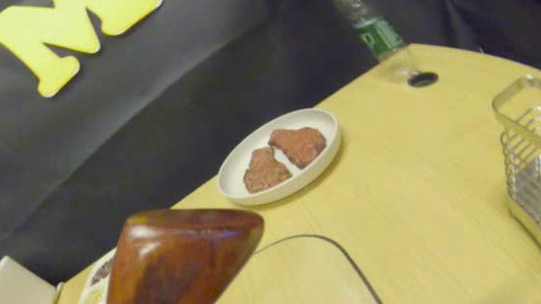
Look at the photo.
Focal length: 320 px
how far away is the point at (65, 208) from the camera in this shot
Report lengths in inches.
=> 23
What's the range from the camera to the point at (271, 86)? Report lengths in inches.
=> 26
In terms of distance to the camera, which is greater: the point at (288, 21) or the point at (78, 289)?
=> point at (288, 21)
How much extra depth does the point at (84, 219) have over the point at (331, 245)? Report lengths in inches.
=> 11
What's the range from the camera to the point at (25, 222)? Report lengths in inches.
=> 22
how far apart the point at (65, 208) and the point at (25, 222)
Report lengths in inches.
=> 4
